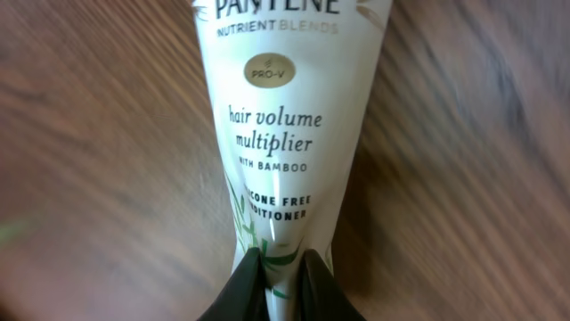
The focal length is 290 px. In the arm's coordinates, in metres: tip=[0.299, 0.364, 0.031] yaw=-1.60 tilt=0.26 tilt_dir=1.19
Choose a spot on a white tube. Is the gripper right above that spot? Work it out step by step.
White tube: at (291, 49)
Spot straight below the gripper: (303, 209)
Offset right in the picture ≈ 0.001 m
Offset up in the picture ≈ 0.066 m
Picture right, in the arm's axes = (cos(yaw), sin(yaw)) = (cos(-1.60), sin(-1.60)) = (-0.029, -1.000)
Picture up, in the arm's axes = (-sin(yaw), cos(yaw)) = (1.000, -0.029)
Move = offset right × picture right + offset up × picture up = 0.001 × (-0.029, -1.000) + 0.066 × (1.000, -0.029) = (0.066, -0.003) m
Goal = tip + move = (0.299, 0.364) + (0.066, -0.003) = (0.365, 0.361) m
Length of the move = √(0.066² + (-0.003)²) = 0.066 m
Lined up (within 0.02 m)? 0.066 ≥ 0.02, so no
